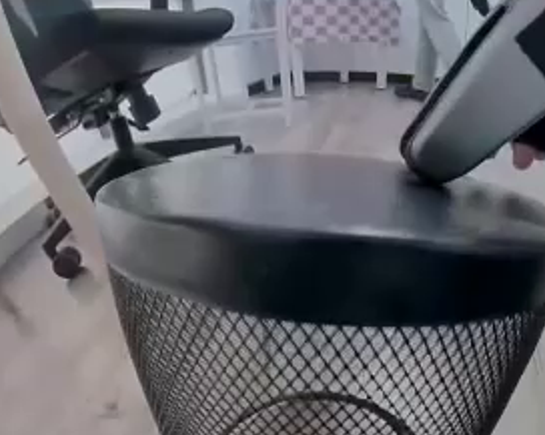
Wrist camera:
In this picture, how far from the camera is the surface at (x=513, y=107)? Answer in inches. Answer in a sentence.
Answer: The surface at (x=513, y=107) sits about 3.5 inches away.
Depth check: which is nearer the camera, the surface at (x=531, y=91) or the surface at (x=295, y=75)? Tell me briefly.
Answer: the surface at (x=531, y=91)
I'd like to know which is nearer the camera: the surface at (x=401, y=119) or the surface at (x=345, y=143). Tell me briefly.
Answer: Looks like the surface at (x=345, y=143).
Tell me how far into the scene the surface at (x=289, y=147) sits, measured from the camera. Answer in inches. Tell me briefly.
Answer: Maybe 46.9 inches.
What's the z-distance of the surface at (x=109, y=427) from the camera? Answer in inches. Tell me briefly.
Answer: About 12.8 inches.
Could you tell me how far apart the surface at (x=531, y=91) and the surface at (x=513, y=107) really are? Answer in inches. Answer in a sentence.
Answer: My estimate is 0.3 inches.
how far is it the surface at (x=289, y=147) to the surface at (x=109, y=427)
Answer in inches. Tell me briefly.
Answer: About 41.3 inches.
